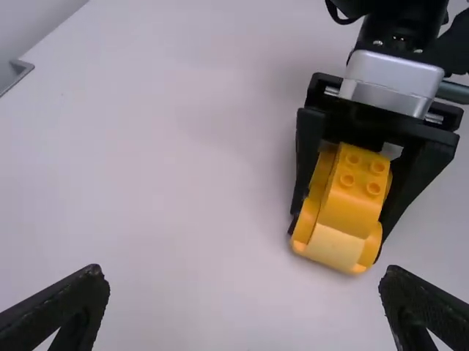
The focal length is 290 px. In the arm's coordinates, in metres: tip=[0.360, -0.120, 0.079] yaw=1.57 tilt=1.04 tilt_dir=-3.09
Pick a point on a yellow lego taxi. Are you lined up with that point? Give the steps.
Yellow lego taxi: at (350, 192)
Where the gripper would land if lowered straight down: (256, 322)
Gap right in the picture ≈ 0.063 m
Gap up in the picture ≈ 0.067 m
Picture right, in the arm's axes = (cos(yaw), sin(yaw)) = (cos(1.57), sin(1.57)) = (0.001, 1.000)
Picture up, in the arm's axes = (-sin(yaw), cos(yaw)) = (-1.000, 0.001)
Move = gap right × picture right + gap up × picture up = 0.063 × (0.001, 1.000) + 0.067 × (-1.000, 0.001) = (-0.067, 0.063) m
Target = tip + move = (0.360, -0.120) + (-0.067, 0.063) = (0.293, -0.057) m
Length of the move = √((-0.067)² + 0.063²) = 0.092 m
Lined up (within 0.02 m)? 0.092 ≥ 0.02, so no
